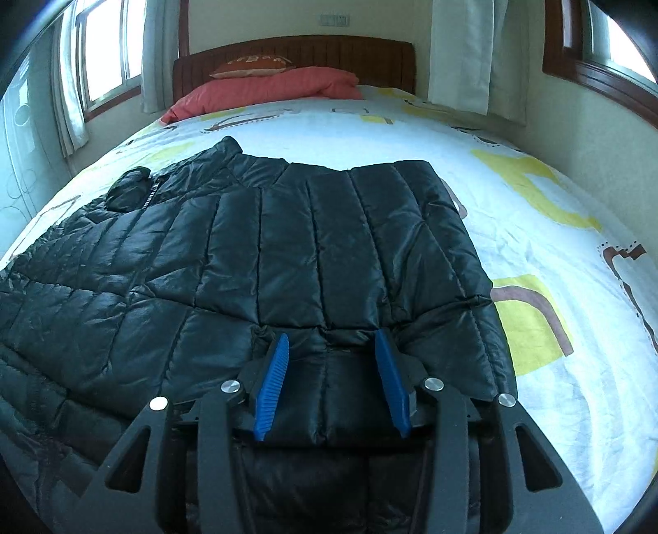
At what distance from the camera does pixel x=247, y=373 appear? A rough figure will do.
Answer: Roughly 8 cm from the viewpoint.
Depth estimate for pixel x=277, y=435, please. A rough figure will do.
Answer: Roughly 9 cm.
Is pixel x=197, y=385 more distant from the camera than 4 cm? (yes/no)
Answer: Yes
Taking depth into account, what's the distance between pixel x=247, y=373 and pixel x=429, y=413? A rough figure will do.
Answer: My estimate is 6 cm.
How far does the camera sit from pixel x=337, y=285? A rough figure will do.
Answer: About 14 cm from the camera.
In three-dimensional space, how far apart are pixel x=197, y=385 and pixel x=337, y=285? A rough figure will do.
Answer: They're about 9 cm apart.
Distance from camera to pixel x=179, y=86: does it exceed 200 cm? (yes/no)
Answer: No
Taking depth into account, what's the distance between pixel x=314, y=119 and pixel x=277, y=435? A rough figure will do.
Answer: My estimate is 60 cm.
